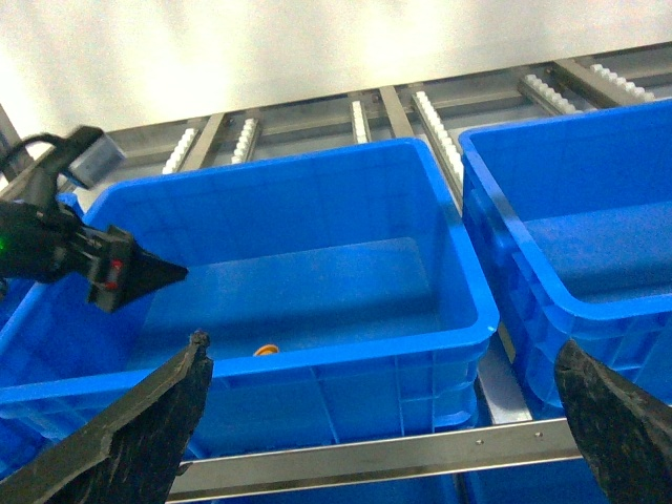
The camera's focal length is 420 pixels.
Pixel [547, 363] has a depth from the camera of 14.4 in.
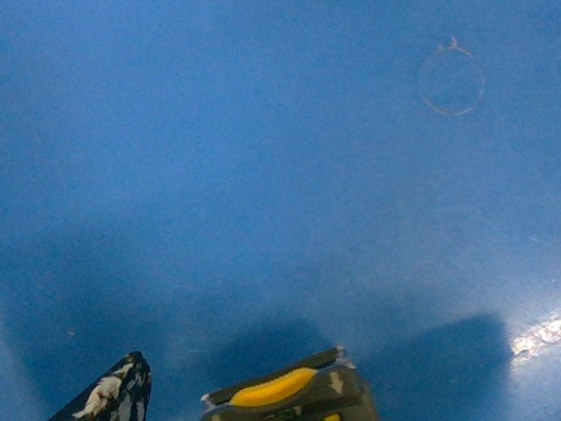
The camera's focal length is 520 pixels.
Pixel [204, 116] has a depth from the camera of 4.7 in.
